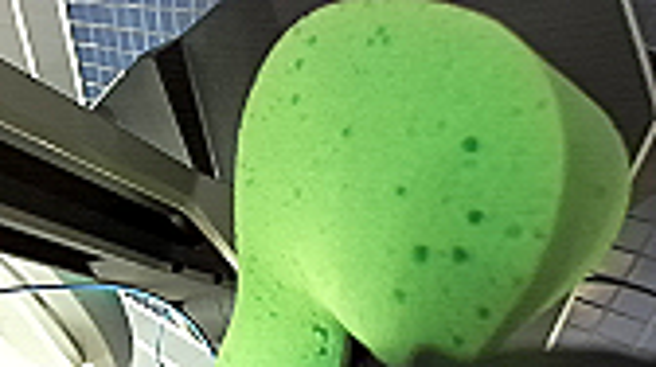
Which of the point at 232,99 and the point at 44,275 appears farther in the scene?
the point at 44,275

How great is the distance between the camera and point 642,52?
0.203 m

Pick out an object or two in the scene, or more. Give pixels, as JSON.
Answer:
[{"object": "small bright green oblong sponge", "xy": [411, 185]}]

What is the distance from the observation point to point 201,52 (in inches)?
17.18

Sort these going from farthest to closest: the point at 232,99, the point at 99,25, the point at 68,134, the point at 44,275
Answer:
1. the point at 99,25
2. the point at 44,275
3. the point at 232,99
4. the point at 68,134

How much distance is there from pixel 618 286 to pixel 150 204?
0.643 meters

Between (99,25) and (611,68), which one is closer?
(611,68)

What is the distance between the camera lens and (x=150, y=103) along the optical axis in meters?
0.451

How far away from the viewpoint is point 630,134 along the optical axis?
8.62 inches

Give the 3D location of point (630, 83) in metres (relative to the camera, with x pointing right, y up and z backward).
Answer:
(0.196, 0.065, -0.213)

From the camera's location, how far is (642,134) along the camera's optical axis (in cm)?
21.6

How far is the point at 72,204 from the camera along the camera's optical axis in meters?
0.193

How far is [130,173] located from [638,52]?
0.323 m

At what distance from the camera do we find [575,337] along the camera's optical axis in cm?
55.7

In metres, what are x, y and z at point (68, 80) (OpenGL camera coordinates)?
(-0.730, 0.311, -0.987)

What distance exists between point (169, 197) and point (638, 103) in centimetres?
31.0

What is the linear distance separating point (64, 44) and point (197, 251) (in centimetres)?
104.3

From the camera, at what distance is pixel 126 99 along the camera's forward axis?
474 mm
